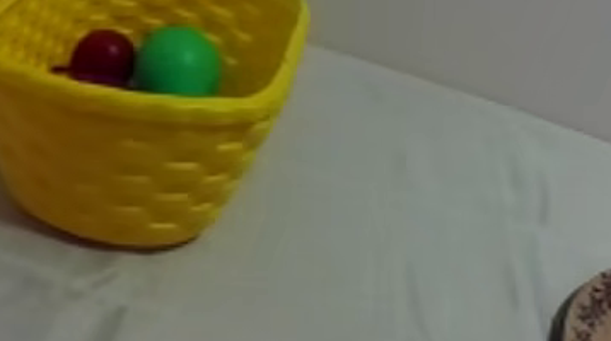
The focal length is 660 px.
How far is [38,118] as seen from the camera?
12.39 inches

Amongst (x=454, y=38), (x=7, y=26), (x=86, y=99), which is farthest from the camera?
(x=454, y=38)

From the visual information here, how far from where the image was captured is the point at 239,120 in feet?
1.078

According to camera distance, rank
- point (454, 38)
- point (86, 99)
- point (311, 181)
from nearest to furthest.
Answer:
point (86, 99), point (311, 181), point (454, 38)

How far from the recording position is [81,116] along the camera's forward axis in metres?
0.308

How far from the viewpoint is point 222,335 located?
348 millimetres

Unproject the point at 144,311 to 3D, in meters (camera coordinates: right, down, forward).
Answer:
(-0.089, 0.077, 0.350)

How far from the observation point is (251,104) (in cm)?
32.9

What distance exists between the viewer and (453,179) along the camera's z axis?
20.50 inches

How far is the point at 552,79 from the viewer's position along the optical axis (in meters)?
0.647

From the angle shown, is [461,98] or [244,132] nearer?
[244,132]

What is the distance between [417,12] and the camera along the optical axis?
0.641 meters

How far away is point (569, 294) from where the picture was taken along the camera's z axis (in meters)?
0.431

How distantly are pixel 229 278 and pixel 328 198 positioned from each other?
0.367ft

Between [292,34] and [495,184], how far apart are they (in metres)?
0.226

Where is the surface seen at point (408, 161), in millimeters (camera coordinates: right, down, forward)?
(83, -8, 528)

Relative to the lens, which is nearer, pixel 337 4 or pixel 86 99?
pixel 86 99

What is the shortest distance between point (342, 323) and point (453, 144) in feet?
0.823

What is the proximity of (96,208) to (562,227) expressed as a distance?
1.156ft

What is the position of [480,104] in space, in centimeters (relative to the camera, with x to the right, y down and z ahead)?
(17.5, -6.7, 64.8)

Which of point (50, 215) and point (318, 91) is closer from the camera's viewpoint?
point (50, 215)

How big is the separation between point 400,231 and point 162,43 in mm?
208

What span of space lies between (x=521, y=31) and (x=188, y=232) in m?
0.417
